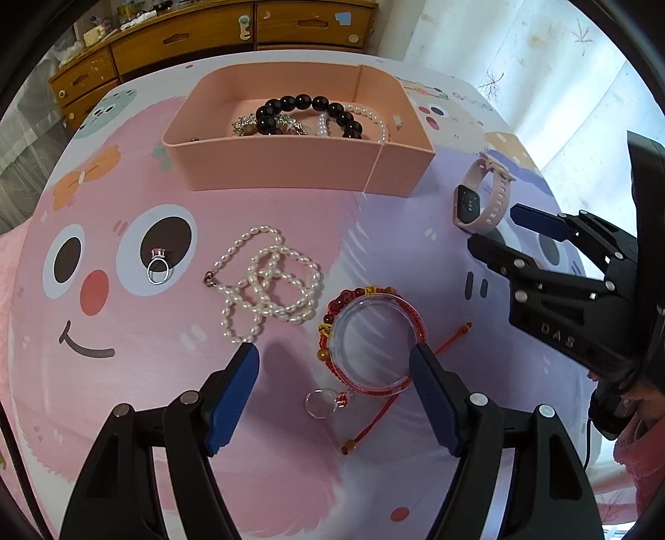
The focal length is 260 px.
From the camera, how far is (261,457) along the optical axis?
4.38 inches

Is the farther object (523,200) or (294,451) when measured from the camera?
(523,200)

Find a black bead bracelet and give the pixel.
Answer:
(310,110)

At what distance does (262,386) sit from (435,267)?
0.132 metres

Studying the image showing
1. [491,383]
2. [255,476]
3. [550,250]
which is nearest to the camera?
[255,476]

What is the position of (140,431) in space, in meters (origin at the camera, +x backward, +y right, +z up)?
(-0.052, -0.058, -0.046)

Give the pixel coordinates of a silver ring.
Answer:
[158, 268]

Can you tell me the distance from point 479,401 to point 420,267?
11.1 centimetres

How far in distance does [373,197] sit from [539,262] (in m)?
0.176

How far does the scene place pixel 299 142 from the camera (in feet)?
0.426

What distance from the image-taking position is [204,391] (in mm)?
71

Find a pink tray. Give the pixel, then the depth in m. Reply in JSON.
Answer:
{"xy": [291, 160], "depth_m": 0.143}

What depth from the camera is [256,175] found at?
0.153 m

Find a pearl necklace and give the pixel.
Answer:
[266,283]

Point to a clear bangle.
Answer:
(374, 337)

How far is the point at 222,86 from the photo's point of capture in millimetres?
171

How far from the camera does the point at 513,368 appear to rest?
0.483ft

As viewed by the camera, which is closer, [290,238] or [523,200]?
[290,238]

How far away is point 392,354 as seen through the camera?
0.462 feet

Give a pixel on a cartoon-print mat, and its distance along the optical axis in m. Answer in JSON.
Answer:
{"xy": [125, 374], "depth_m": 0.112}

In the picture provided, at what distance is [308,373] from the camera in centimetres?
13.1

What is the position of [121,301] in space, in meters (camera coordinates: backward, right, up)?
(-0.126, -0.137, -0.013)

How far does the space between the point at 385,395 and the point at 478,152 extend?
0.267m
